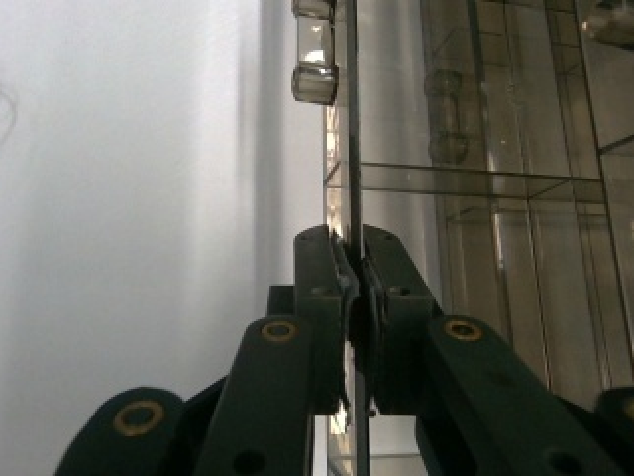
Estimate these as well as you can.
checking depth order, pixel 151,357 or pixel 304,340 nearer the camera?
Pixel 304,340.
How far away does pixel 413,357 sit from the point where this was shot, in inches? A rough figure will do.
Around 3 in.
Find the distance between pixel 98,30 and the camera. Give it in inches. A rough figure will do.
Around 6 in.
Determine whether pixel 147,86 is positioned at a distance of less than 14 in from the camera. Return a boolean.
True
What's the distance from my viewpoint to pixel 298,155, in inches? A rough figure will do.
Around 6 in.
Estimate how far from the lens pixel 151,127 is. Give it in inches. A rough figure will do.
Around 6 in.
How much distance lies between pixel 413,357 and pixel 147,86, point to point, in inches? A rough figure will do.
Around 5 in.
